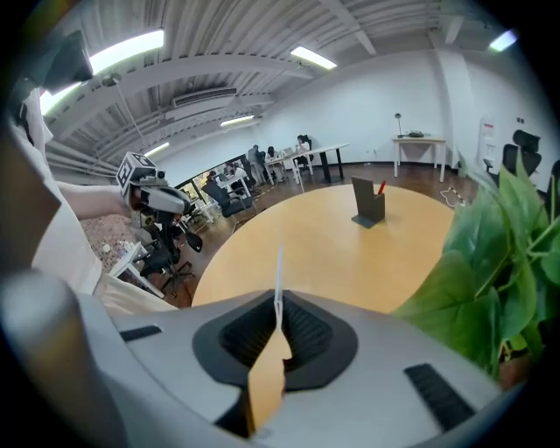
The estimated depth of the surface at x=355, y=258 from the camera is 0.318 meters.
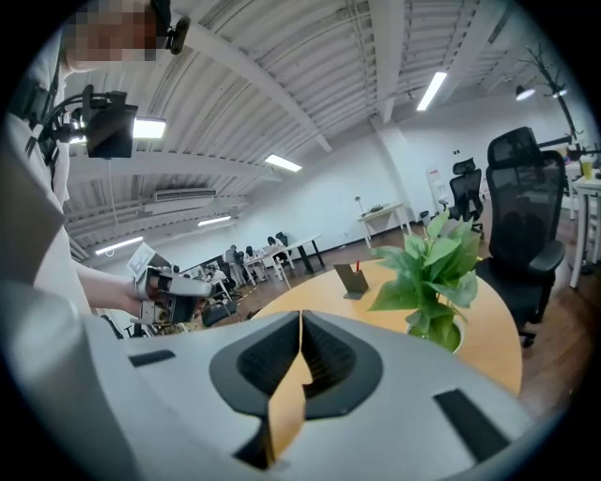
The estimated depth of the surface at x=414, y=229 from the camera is 2.700 meters.
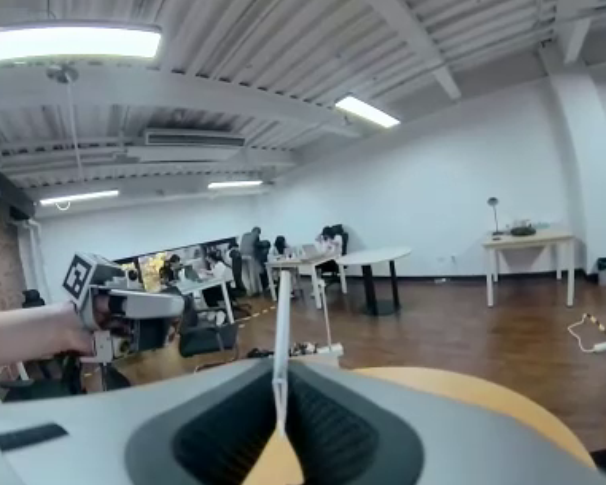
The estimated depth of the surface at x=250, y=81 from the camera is 2.323 meters.
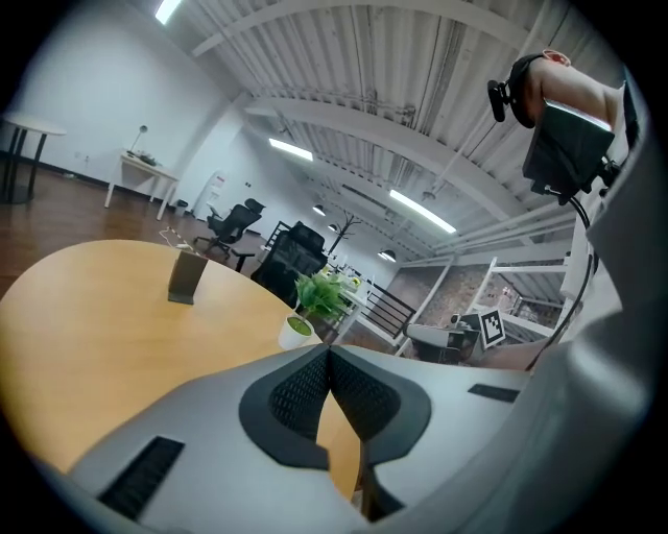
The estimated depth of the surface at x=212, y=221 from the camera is 2.062 meters.
